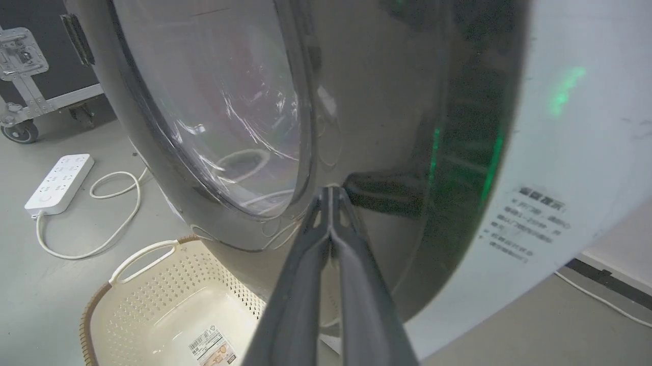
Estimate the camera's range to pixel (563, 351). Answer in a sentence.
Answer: The photo places pixel (563, 351) at a depth of 0.508 m.
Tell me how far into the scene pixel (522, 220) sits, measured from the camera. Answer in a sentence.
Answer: From the viewpoint of this photo, pixel (522, 220) is 0.130 m away.
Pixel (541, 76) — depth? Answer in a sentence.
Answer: The camera sees pixel (541, 76) at a depth of 0.098 m.
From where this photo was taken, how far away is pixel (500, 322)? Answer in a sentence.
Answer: The depth of pixel (500, 322) is 0.551 m.
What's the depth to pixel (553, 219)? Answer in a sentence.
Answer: The z-distance from the camera to pixel (553, 219) is 0.121 m.
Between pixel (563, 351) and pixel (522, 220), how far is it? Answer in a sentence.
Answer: Pixel (563, 351) lies at a distance from pixel (522, 220) of about 0.666 m.
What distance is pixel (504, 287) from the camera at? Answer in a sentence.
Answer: Measured from the camera, pixel (504, 287) is 0.159 m away.
